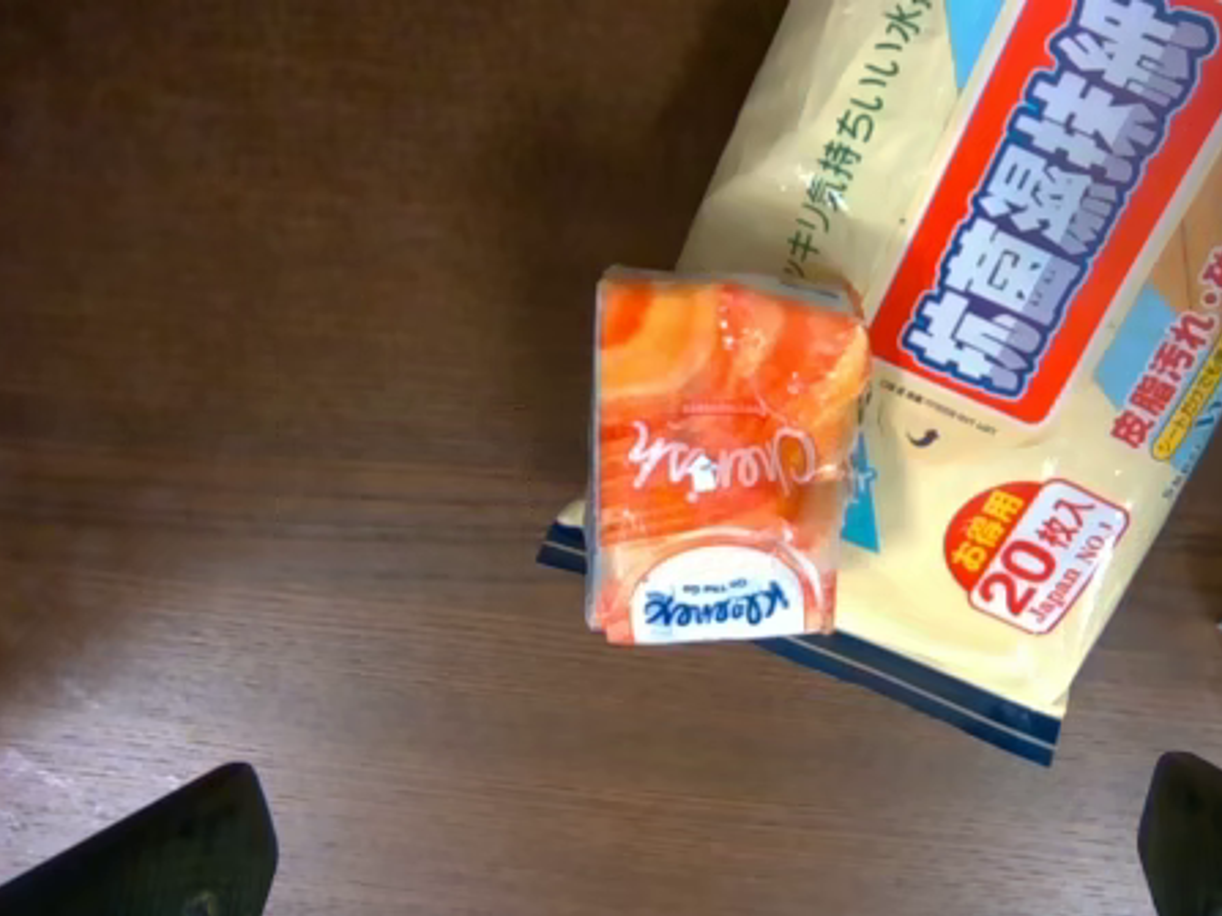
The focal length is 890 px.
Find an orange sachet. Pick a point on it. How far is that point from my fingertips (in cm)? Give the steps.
Where the fingertips would meet: pixel (704, 808), depth ≈ 9.5 cm
Orange sachet: pixel (731, 359), depth ≈ 17.1 cm
Forward = object depth − fingertip depth = 17.1 − 9.5 = 7.6 cm
Right of the fingertips ≈ 0.4 cm
Down from the fingertips ≈ -5.9 cm
Total distance = √(forward² + right² + down²) = √(7.6² + 0.4² + (-5.9)²) = 9.6 cm
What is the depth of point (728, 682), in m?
0.240
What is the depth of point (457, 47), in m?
0.204
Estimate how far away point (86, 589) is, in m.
0.241
